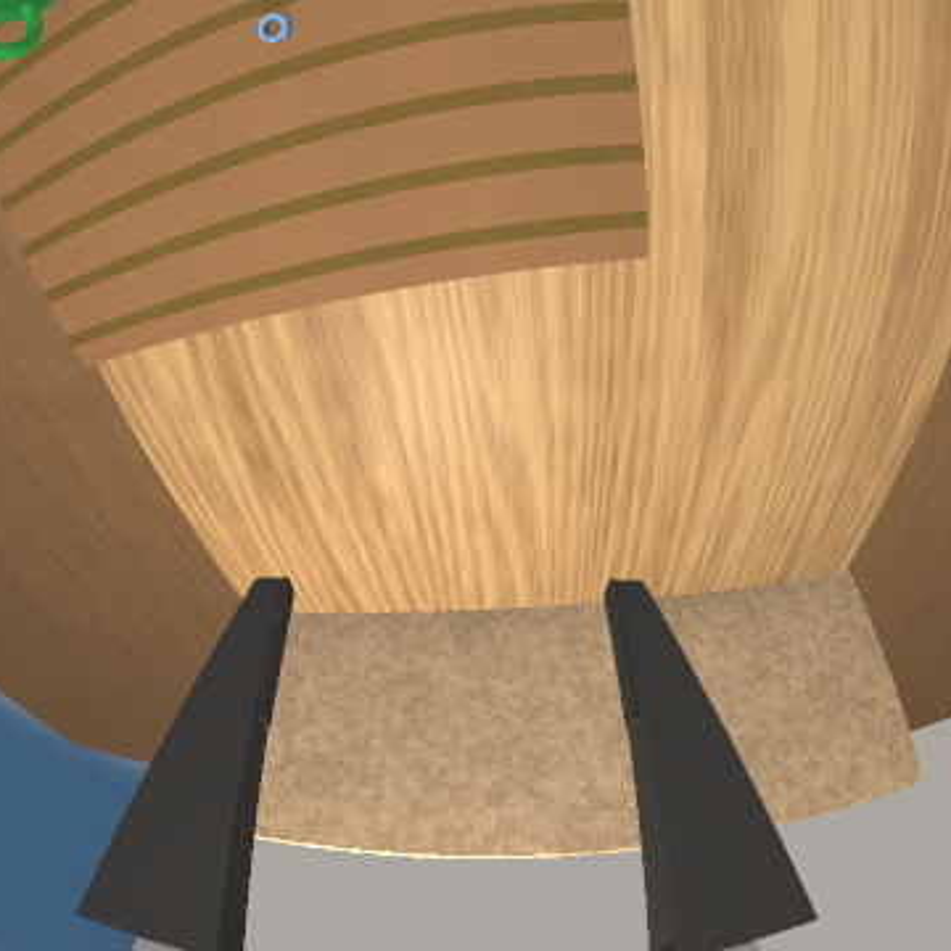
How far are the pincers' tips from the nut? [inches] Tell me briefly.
Distance from the fingertips to the nut: 12 inches.
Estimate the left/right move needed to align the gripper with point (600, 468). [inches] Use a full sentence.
The off-center distance of point (600, 468) from the gripper centerline is 5 inches to the right.
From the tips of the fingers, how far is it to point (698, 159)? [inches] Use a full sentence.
From the end effector fingertips to point (698, 159) it is 11 inches.
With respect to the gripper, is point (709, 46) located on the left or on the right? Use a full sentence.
The lateral correction needed for point (709, 46) is to the right.
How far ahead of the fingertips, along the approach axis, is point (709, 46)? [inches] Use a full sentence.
In the gripper's forward direction, the gap from the tips to point (709, 46) measures 10 inches.
